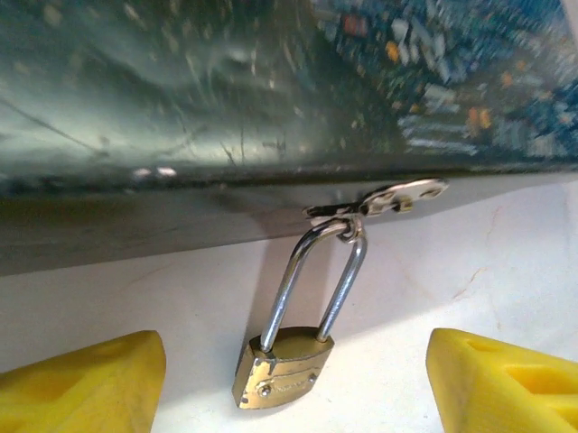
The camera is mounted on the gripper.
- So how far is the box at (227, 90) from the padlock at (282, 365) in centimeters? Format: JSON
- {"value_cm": 8.8}
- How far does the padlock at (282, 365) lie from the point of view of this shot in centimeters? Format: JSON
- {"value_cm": 10.9}
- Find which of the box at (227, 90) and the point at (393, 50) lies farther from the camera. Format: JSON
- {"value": "point at (393, 50)"}
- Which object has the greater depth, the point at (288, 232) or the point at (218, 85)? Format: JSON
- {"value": "point at (288, 232)"}
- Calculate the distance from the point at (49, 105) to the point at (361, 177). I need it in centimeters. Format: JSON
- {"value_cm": 4.6}
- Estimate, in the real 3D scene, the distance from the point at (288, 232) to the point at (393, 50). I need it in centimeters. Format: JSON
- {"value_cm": 7.5}
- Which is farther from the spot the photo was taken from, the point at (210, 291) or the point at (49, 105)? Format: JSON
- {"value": "point at (210, 291)"}
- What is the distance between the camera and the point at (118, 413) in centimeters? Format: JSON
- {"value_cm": 7.2}
